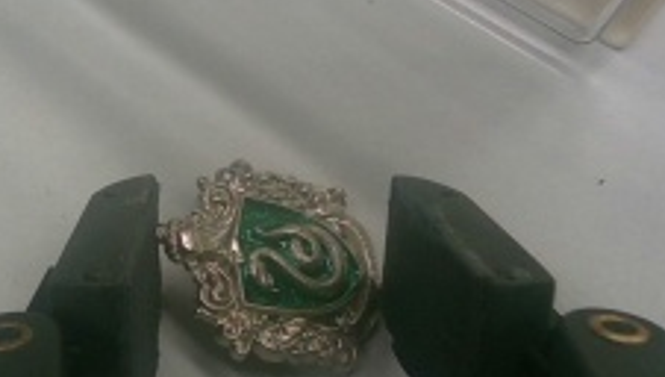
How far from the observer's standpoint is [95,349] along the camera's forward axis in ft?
0.218

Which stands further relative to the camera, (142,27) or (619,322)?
(142,27)

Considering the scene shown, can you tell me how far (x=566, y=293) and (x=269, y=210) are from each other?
56mm

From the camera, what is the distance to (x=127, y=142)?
0.119 meters

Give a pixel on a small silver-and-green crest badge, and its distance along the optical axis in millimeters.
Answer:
[281,269], 99 millimeters

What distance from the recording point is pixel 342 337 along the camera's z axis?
0.332 feet

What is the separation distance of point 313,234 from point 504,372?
0.134 feet

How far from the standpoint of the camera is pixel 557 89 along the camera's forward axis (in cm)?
14.7

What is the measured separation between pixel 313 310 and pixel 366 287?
0.012 metres

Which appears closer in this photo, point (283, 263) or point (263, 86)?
point (283, 263)

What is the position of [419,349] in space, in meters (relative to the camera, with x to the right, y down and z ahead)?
(0.011, 0.021, 0.087)

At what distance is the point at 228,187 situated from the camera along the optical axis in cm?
10.2

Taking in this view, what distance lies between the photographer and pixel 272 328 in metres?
0.095

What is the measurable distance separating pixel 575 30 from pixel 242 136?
0.079 m

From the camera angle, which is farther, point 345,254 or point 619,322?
point 345,254

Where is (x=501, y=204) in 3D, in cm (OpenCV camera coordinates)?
(3.1, 0.3, 12.8)

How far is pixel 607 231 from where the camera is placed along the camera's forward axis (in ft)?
0.425

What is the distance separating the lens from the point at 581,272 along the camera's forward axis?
0.124 m
